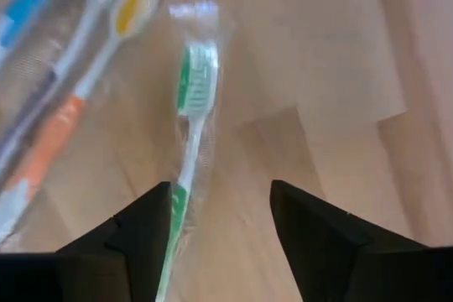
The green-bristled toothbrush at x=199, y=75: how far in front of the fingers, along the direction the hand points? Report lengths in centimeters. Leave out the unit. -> 2.6
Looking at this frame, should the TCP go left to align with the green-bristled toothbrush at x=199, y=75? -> Yes
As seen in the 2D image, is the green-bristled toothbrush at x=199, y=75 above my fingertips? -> Yes
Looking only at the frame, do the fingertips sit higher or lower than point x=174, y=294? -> Higher
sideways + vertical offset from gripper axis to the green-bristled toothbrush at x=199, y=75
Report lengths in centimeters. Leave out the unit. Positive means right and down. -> [-1.1, -4.4]
